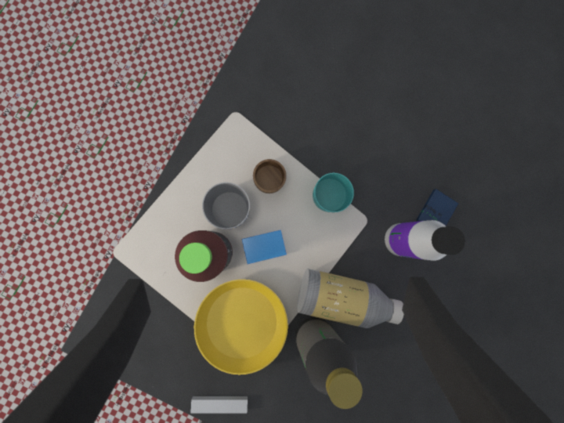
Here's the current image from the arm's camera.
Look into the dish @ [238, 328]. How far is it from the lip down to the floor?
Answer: ~2 cm
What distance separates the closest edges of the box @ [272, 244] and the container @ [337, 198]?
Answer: ~6 cm
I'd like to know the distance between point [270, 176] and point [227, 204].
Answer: ~7 cm
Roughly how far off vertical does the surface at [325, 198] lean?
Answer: ~90 deg
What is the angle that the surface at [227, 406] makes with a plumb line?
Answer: ~90 deg
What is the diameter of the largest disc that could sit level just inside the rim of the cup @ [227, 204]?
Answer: ~5 cm
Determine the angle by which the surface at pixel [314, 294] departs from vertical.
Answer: ~86 deg
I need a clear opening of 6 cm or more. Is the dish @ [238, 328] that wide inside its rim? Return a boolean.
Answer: true
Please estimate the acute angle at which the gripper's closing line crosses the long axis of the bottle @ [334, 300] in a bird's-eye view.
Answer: ~14 deg
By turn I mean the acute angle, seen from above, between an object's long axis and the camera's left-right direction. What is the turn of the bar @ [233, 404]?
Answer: ~2 deg
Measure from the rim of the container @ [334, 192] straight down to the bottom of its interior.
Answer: ~3 cm
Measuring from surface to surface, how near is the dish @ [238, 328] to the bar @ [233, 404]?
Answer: ~4 cm
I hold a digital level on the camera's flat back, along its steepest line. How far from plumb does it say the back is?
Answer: ~84 deg
